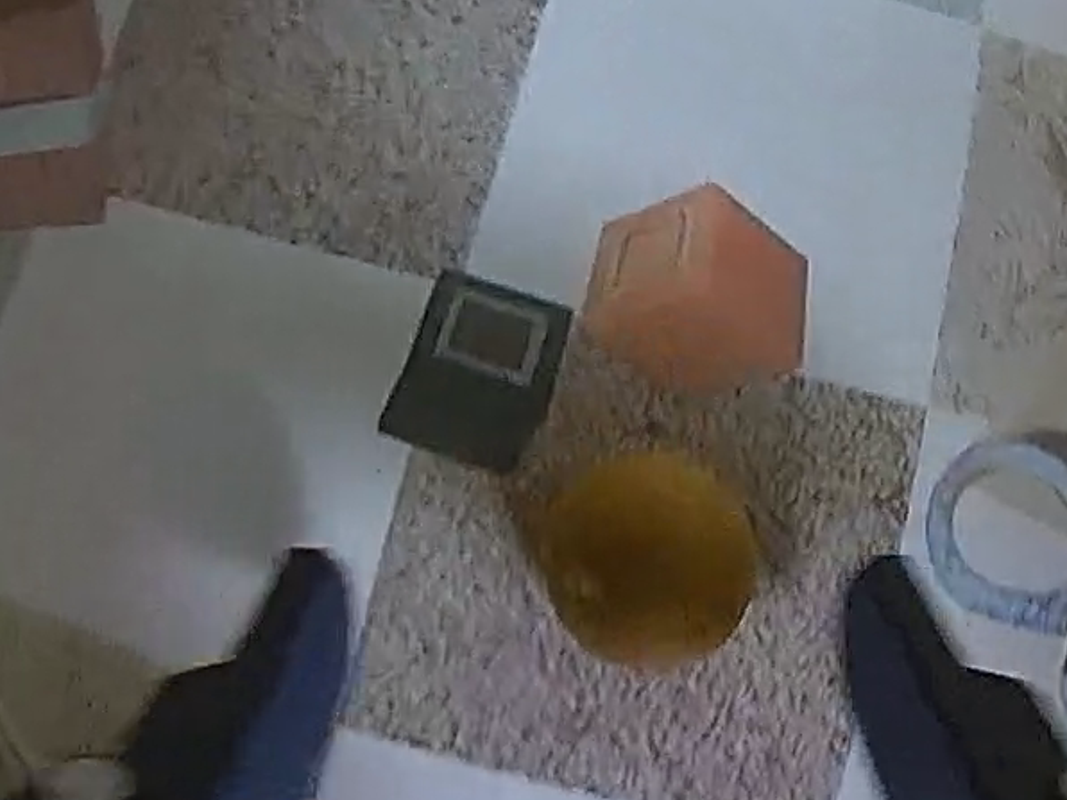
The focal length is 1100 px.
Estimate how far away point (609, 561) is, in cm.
12.2
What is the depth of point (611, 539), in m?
0.122
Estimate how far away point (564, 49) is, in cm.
16.2
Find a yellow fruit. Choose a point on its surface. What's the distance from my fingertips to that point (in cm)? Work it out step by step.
Where the fingertips would meet: at (584, 570), depth ≈ 13.1 cm
Yellow fruit: at (648, 564), depth ≈ 12.2 cm
Forward = object depth - fingertip depth = 12.2 - 13.1 = -0.9 cm
Right of the fingertips ≈ 0.7 cm
Down from the fingertips ≈ -0.3 cm
Distance = √(forward² + right² + down²) = √((-0.9)² + 0.7² + (-0.3)²) = 1.2 cm
